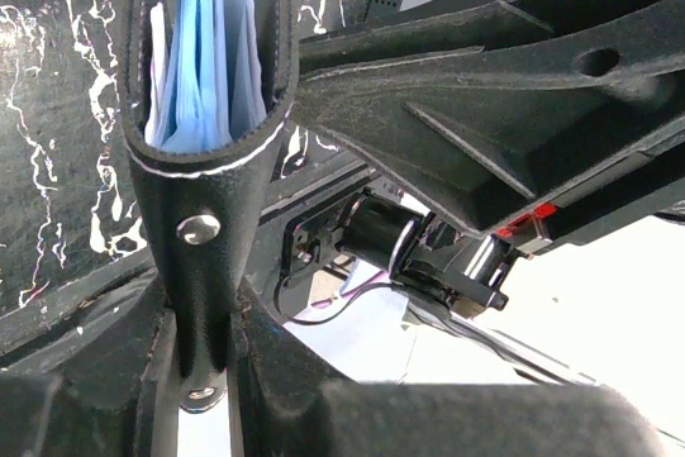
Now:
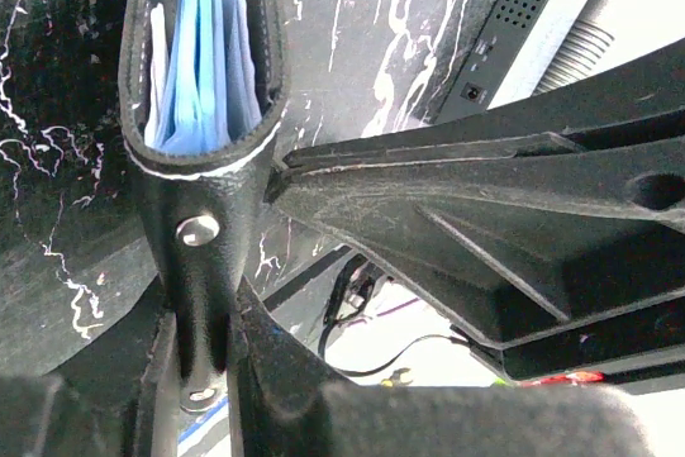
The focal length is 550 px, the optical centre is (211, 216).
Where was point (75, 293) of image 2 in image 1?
[33, 150]
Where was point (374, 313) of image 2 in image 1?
[335, 289]
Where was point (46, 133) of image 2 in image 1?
[3, 9]
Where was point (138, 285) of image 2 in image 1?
[84, 163]
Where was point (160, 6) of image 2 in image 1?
moved
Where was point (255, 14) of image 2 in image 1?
moved
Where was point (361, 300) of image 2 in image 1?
[309, 257]
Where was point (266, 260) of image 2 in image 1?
hidden
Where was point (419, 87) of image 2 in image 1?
hidden
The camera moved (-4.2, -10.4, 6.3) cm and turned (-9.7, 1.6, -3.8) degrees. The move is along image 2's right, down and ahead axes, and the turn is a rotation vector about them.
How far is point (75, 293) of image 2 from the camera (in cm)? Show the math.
Match in image 1: (33, 150)
Lens distortion: small
With the camera's turn undone = (33, 150) rotated by (9.7, -1.6, 3.8) degrees = (17, 39)
Shift in y = 39 - 293 = -254 px
Pixels from centre = 39 - 216 = -177 px
Depth = (focal length * move down - pixels from centre * move ahead) / shift = (550 * (-10.4) - (-177) * 6.3) / (-254) = (-5720 - (-1115.1)) / (-254) = -4604.9 / (-254) = 18.1 cm
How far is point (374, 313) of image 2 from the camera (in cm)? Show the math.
Match in image 1: (335, 289)
Lens distortion: small
With the camera's turn undone = (335, 289) rotated by (9.7, -1.6, 3.8) degrees = (316, 203)
Shift in y = 203 - 313 = -110 px
Pixels from centre = 203 - 216 = -13 px
Depth = (focal length * move down - pixels from centre * move ahead) / shift = (550 * (-10.4) - (-13) * 6.3) / (-110) = (-5720 - (-81.9)) / (-110) = -5638.1 / (-110) = 51.3 cm
